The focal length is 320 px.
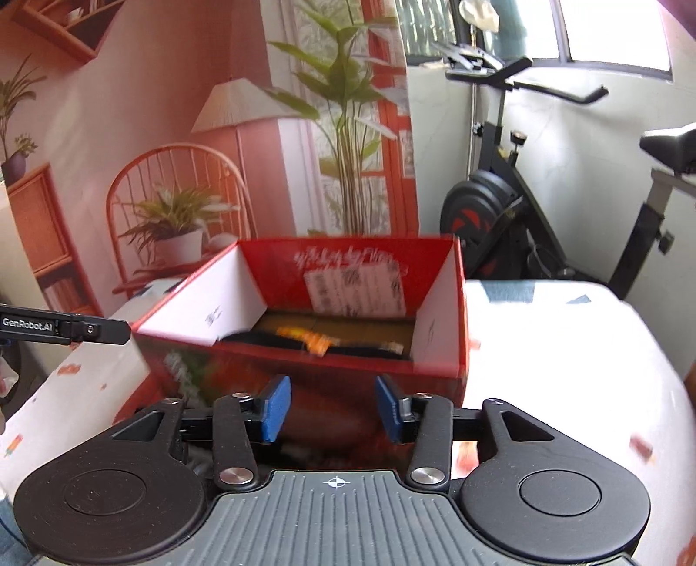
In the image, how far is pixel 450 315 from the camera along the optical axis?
0.27 meters

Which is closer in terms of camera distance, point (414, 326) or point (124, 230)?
point (414, 326)

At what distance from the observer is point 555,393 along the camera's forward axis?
0.30m

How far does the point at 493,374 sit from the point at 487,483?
337 mm

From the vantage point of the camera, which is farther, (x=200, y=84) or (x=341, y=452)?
(x=200, y=84)

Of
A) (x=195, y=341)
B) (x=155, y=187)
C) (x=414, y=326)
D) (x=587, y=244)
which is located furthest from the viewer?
(x=587, y=244)

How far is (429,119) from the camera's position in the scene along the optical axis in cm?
116.1

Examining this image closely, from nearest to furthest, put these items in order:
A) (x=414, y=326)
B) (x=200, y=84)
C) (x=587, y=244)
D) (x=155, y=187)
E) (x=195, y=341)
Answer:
(x=195, y=341) < (x=414, y=326) < (x=200, y=84) < (x=155, y=187) < (x=587, y=244)

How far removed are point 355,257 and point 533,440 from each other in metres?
0.36

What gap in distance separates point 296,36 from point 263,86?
176 mm

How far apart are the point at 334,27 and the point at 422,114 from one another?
0.62 metres

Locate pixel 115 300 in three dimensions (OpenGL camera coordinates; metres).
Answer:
(-0.666, 0.014, -0.836)

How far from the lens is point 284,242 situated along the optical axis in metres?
0.44

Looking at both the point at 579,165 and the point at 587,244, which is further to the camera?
the point at 587,244

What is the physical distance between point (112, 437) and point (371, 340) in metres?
0.37

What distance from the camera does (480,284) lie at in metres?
0.53

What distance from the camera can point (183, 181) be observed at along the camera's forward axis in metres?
0.75

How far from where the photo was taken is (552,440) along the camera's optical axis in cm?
6.1

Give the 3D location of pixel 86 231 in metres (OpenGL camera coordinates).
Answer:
(-0.704, 0.208, -0.712)

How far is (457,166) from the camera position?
1.28 m

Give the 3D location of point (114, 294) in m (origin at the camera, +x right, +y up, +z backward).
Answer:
(-0.667, 0.031, -0.828)

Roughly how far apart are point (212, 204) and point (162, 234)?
0.17 m

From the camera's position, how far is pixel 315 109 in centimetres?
75.7
